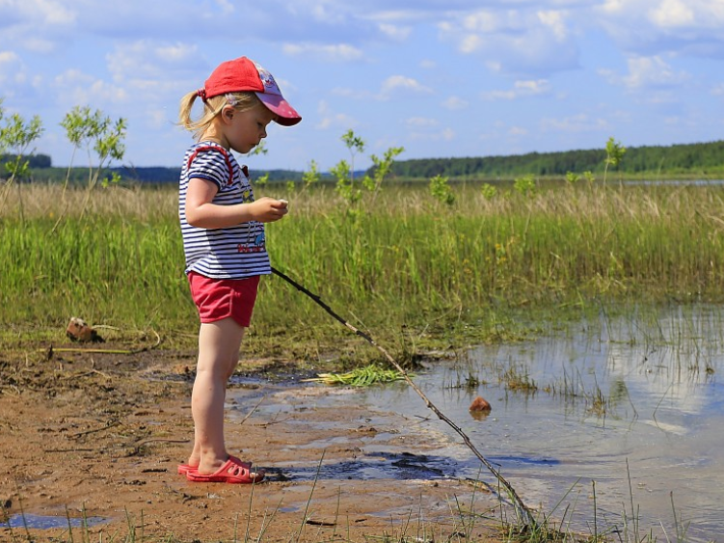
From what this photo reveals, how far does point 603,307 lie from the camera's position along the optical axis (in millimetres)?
9473

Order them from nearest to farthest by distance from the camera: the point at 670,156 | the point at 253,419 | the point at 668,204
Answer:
the point at 253,419, the point at 668,204, the point at 670,156

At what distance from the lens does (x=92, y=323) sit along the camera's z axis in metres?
8.49

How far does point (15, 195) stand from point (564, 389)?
48.4 ft

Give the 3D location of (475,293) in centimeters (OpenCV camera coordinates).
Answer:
(117, 23, 1007)

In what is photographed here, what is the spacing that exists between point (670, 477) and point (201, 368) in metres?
2.10

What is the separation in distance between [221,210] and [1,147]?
27.7ft

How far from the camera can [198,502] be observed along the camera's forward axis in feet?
12.6

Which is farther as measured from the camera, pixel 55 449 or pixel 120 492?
pixel 55 449

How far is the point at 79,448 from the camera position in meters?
4.67

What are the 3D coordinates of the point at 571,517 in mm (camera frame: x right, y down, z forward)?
(764, 898, 3574)

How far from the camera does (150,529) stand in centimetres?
342

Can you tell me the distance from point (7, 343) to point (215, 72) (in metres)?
4.15

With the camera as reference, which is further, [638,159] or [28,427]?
[638,159]

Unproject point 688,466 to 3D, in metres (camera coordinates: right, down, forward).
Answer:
(1.49, 0.89, 4.47)

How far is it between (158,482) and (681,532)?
6.84ft

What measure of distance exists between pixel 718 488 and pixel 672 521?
0.55 metres

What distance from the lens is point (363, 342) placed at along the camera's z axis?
7.80 metres

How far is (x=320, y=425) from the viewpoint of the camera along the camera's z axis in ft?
17.4

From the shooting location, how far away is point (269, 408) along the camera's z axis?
18.9ft

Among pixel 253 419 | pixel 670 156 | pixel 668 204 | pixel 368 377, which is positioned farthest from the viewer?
pixel 670 156

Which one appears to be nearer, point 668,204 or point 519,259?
point 519,259

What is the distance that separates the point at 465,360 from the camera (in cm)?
717
